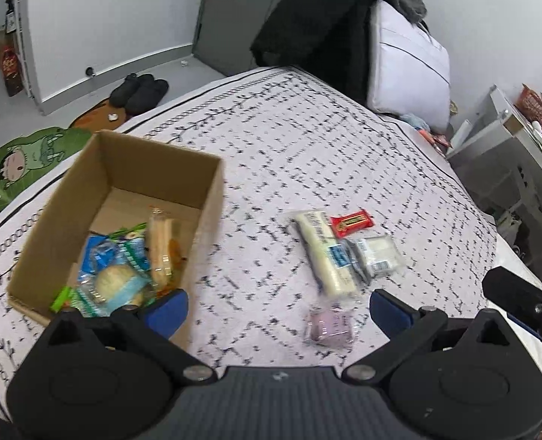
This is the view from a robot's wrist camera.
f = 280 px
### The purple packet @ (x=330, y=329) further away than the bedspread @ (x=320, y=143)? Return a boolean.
False

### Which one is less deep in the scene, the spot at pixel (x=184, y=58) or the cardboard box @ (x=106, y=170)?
The cardboard box @ (x=106, y=170)

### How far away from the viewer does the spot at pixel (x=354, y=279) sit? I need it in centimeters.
33.3 cm

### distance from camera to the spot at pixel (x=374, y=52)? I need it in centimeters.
50.3 cm

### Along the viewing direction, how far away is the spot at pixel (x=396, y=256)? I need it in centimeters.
34.4 cm

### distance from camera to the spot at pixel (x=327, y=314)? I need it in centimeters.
28.4 cm

